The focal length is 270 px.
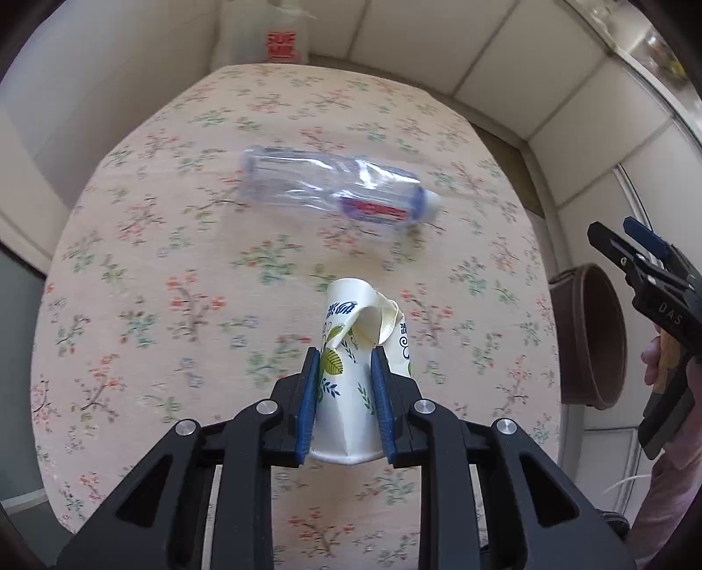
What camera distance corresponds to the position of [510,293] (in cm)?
27.9

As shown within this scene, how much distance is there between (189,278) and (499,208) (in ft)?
1.252

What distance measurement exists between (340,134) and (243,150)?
0.116 meters

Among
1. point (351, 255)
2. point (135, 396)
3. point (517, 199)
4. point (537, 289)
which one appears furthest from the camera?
point (517, 199)

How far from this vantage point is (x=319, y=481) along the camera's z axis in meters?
0.171

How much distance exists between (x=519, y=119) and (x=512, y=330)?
1.030m

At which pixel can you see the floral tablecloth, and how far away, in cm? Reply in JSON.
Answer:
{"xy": [153, 272], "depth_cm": 18.6}

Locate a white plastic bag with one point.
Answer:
(267, 34)

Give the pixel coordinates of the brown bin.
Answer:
(592, 337)

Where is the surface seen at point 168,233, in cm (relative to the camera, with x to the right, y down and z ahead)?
(-15.8, -5.1, 19.9)

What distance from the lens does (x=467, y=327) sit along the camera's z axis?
0.810 ft

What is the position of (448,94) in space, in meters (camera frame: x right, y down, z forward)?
(0.381, -0.730, 0.760)

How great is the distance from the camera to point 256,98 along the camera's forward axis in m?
0.280

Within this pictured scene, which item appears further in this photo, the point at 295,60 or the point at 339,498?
the point at 295,60

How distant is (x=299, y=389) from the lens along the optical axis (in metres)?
0.084

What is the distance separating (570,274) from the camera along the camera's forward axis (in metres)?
0.342

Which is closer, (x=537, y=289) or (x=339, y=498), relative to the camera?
(x=339, y=498)

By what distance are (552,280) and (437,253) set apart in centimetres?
30.5

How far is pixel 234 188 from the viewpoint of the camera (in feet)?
0.752

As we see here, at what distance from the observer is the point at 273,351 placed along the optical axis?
0.196 meters

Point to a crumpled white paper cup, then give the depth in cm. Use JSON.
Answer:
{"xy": [361, 346], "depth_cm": 11.1}
